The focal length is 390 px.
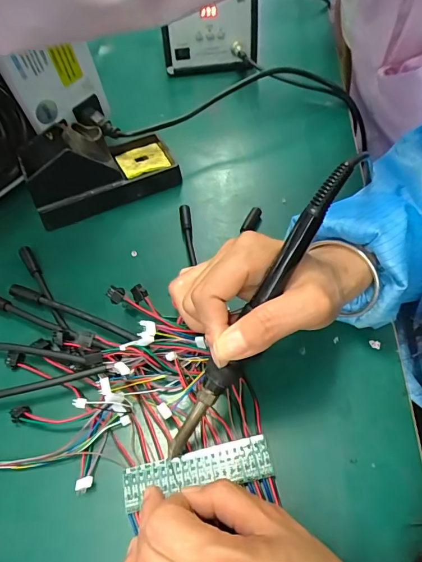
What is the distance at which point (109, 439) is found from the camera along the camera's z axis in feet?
0.90

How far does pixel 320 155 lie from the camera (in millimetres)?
478

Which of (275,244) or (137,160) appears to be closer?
(275,244)

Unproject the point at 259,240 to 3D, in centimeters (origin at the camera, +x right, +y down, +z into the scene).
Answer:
(2.9, -2.4, 23.0)

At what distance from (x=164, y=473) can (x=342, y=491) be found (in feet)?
0.38

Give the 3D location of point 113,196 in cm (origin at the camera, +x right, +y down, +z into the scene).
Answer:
(-10.0, -8.7, 40.3)

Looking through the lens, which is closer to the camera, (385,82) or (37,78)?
(37,78)

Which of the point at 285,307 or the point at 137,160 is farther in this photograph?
the point at 137,160

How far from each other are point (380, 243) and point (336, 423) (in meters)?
0.13

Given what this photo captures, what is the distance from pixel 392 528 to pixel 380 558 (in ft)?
0.06

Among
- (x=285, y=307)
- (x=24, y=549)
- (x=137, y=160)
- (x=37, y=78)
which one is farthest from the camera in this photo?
(x=137, y=160)

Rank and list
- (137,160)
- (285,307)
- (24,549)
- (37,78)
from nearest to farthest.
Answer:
(285,307) < (24,549) < (37,78) < (137,160)

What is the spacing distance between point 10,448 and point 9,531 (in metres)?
0.05

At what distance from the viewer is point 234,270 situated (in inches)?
8.67

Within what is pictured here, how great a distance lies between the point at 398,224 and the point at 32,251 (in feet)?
1.04

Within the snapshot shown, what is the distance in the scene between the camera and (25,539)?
246mm

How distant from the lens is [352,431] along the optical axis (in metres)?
0.27

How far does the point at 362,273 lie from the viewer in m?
0.27

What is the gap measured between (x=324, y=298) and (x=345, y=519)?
0.467 feet

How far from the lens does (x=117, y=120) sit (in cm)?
61.5

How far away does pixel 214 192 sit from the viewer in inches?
16.55

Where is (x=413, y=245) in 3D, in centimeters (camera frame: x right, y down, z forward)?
(15.0, -2.6, 29.0)

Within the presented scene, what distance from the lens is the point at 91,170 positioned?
37.8 cm
